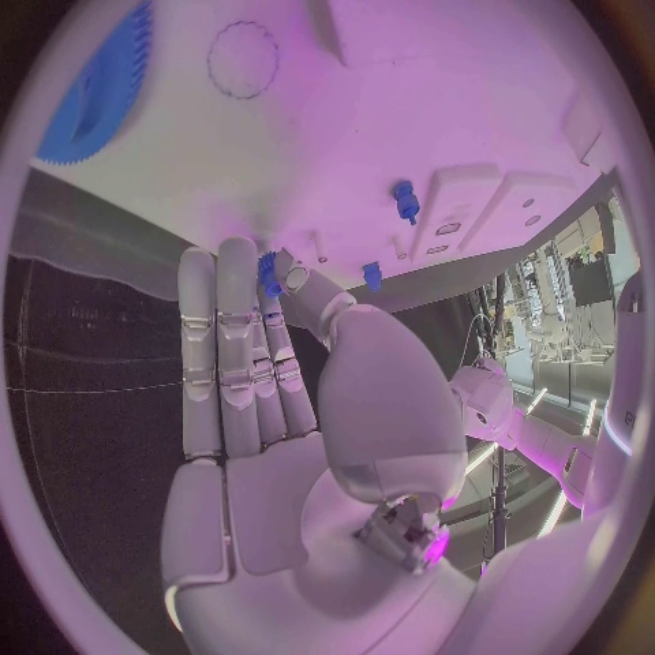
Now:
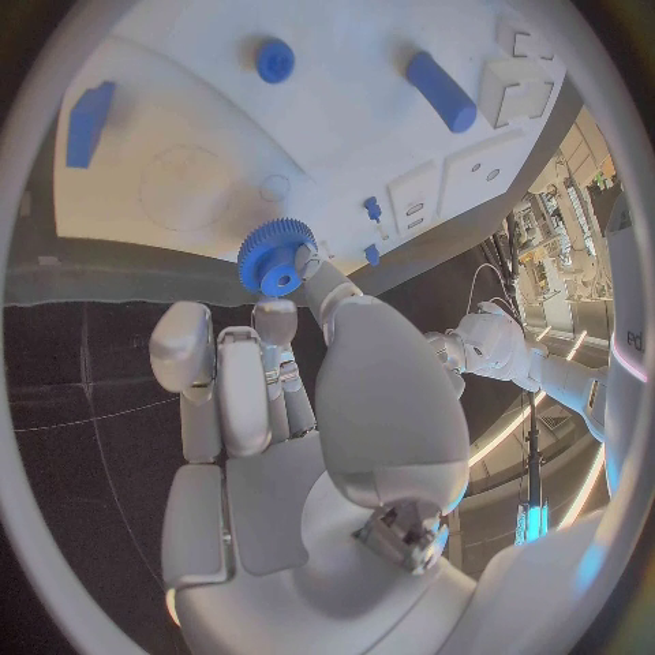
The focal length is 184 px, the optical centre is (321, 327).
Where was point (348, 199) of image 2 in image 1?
[376, 169]
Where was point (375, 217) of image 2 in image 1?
[410, 215]
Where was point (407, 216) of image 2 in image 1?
[435, 235]
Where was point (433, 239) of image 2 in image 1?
[437, 276]
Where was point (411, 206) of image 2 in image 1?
[447, 222]
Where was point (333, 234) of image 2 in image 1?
[334, 225]
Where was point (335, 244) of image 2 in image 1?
[330, 245]
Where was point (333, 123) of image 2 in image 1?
out of view
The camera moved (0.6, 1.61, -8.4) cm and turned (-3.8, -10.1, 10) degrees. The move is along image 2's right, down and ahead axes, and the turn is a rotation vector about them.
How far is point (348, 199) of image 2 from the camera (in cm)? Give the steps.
Same point in image 1: (376, 169)
Lens distortion: too large to triangulate
Estimated depth ≈ 16.0 cm
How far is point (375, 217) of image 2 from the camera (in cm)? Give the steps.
Same point in image 1: (410, 215)
Lens distortion: too large to triangulate
Estimated depth ≈ 17.0 cm
